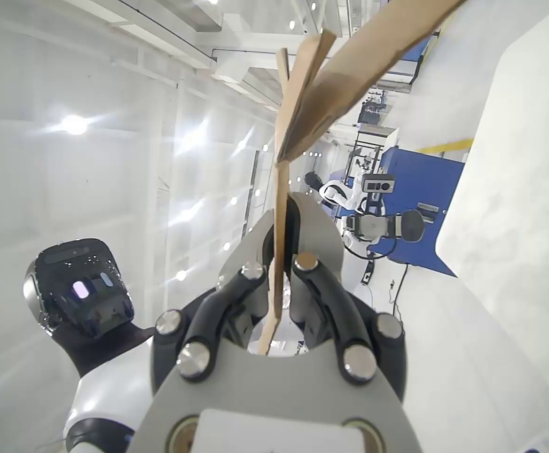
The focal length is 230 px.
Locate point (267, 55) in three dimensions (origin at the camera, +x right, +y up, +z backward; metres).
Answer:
(-0.120, 3.561, -4.301)

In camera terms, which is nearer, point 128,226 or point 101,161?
point 101,161

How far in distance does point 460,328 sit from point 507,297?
1.31 m

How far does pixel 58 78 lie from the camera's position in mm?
2473

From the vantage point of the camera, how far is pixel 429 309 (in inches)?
68.93

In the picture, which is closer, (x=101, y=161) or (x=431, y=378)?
(x=431, y=378)

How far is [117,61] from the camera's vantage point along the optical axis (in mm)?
2974

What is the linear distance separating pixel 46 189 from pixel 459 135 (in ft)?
16.48

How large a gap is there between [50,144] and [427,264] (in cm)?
423.1

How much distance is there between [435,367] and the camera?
57.20 inches

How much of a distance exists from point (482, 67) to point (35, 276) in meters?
3.46

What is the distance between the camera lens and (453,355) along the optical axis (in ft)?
4.36

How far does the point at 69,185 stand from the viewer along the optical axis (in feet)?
9.75

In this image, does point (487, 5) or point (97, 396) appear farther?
point (487, 5)

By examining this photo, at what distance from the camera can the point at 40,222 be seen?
2.79 meters

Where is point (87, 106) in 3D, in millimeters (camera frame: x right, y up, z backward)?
(-2649, 1683, -2861)

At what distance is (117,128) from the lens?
3.28 metres

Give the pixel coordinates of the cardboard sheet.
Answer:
[279,206]
